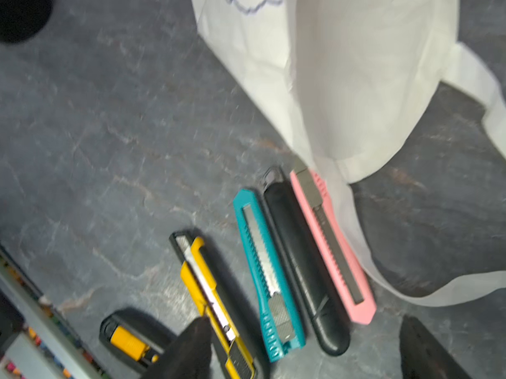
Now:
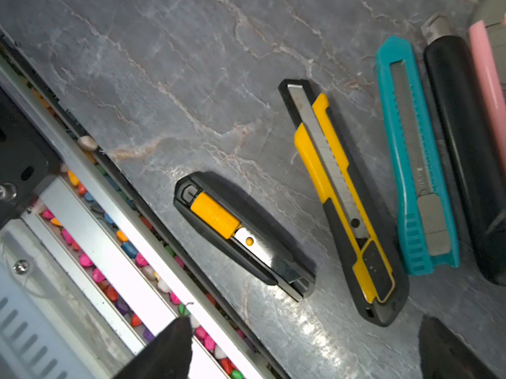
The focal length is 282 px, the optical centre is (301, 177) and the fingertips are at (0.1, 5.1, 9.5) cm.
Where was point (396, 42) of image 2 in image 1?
[244, 193]
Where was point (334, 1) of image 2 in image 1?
[206, 172]
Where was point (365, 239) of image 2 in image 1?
[232, 340]
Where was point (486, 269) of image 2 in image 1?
[325, 345]
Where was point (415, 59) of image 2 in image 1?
[258, 201]
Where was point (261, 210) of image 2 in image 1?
[166, 331]
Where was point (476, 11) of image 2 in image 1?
[292, 163]
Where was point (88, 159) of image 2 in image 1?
[45, 314]
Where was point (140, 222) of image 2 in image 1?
[82, 358]
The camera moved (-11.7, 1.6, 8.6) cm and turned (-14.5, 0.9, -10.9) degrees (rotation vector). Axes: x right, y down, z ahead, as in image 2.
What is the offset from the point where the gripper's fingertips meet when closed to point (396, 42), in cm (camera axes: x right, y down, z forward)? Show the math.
Match in image 1: (244, 193)
Lens distortion: small
Without the rotation = (244, 193) rotated by (14.5, -0.9, 10.9) degrees = (243, 109)
Shift in x = 243 - 396 = -153 px
Pixels from centre = 243 - 301 = -58 px
Depth = (focal length * move right - pixels from centre * move ahead) / shift = (282 * (-11.7) - (-58) * 8.6) / (-153) = (-3299.4 - (-498.8)) / (-153) = -2800.6 / (-153) = 18.3 cm
Right of the camera: about 6.2 cm
Down from the camera: about -8.2 cm
Offset = (right, down, depth) - fingertips = (6.2, -8.2, 18.3) - (0.1, 5.1, 9.5) = (6.1, -13.3, 8.8) cm
Between the fingers? no
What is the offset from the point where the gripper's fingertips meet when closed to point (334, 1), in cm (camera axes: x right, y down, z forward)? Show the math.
Match in image 1: (206, 172)
Lens distortion: small
Without the rotation = (206, 172) rotated by (14.5, -0.9, 10.9) degrees = (206, 79)
Shift in x = 206 - 334 = -128 px
Pixels from centre = 206 - 301 = -95 px
Depth = (focal length * move right - pixels from centre * move ahead) / shift = (282 * (-11.7) - (-95) * 8.6) / (-128) = (-3299.4 - (-817)) / (-128) = -2482.4 / (-128) = 19.4 cm
Right of the camera: about 2.3 cm
Down from the camera: about -11.3 cm
Offset = (right, down, depth) - fingertips = (2.3, -11.3, 19.4) - (0.1, 5.1, 9.5) = (2.2, -16.4, 9.9) cm
Between the fingers? no
